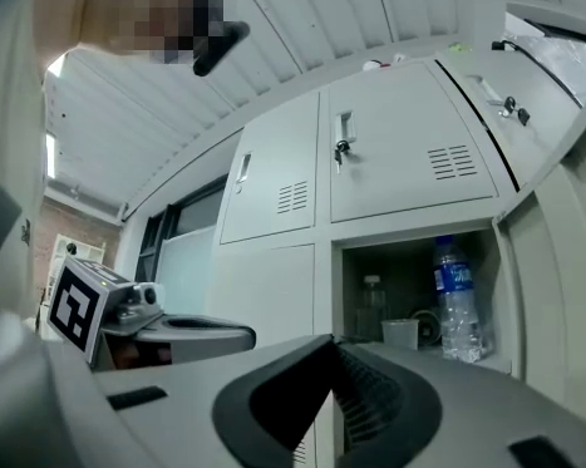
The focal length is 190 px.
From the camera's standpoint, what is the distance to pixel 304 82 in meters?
1.241

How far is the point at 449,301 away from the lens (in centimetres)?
22.8

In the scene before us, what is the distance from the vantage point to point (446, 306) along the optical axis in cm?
23.3

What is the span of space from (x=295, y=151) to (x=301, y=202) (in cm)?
14.5

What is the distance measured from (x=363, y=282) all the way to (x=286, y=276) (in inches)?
9.39

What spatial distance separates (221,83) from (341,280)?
6.057 ft

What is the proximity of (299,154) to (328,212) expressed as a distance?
6.83 inches

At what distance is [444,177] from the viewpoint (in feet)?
0.715

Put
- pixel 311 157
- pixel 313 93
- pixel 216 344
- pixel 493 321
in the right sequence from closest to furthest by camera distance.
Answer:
pixel 216 344, pixel 493 321, pixel 311 157, pixel 313 93

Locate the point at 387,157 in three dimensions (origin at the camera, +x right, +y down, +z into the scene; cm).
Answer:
(15.5, -13.3, 28.3)

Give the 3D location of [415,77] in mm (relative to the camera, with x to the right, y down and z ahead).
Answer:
(260, -369, 303)

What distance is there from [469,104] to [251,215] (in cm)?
50.5

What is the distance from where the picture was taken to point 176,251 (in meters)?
2.287

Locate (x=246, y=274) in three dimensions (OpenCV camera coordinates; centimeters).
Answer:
(-9.3, 7.8, 37.2)

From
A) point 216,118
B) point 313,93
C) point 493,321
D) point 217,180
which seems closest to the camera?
point 493,321

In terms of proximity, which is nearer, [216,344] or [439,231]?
[216,344]

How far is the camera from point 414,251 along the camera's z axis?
37.4cm

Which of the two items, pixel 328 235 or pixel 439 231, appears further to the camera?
pixel 328 235

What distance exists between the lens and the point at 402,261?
428 mm

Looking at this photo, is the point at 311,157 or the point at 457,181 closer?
the point at 457,181

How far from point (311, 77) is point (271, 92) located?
0.378 metres

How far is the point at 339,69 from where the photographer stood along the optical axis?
1089mm

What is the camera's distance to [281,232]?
360 millimetres
